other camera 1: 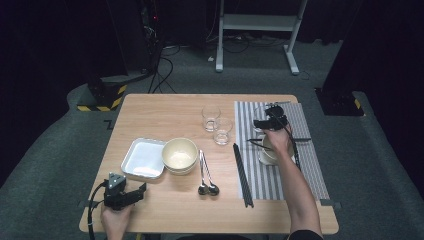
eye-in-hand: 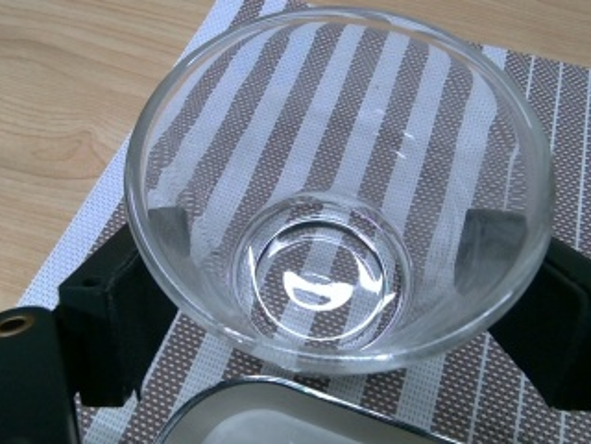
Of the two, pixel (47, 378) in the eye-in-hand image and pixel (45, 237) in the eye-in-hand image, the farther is pixel (45, 237) in the eye-in-hand image.
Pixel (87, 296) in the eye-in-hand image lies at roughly 6 centimetres from the camera.
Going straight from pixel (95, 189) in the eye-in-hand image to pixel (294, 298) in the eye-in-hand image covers 10 centimetres.
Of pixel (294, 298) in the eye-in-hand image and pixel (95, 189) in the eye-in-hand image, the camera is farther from pixel (95, 189) in the eye-in-hand image.
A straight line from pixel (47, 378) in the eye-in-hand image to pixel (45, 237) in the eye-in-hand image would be 13 centimetres long.
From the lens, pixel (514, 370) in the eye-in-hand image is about 13 centimetres away.
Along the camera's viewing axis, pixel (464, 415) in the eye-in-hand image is 13 centimetres out.
